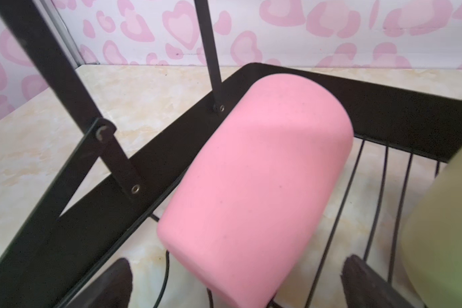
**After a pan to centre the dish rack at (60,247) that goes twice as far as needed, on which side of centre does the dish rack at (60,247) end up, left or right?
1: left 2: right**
2

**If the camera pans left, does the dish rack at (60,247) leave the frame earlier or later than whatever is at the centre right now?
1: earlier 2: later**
2

